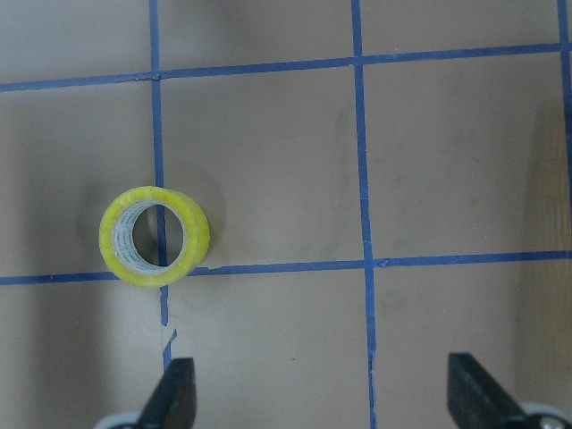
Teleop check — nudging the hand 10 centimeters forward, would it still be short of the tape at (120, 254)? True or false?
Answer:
true
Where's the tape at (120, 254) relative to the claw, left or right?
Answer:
left
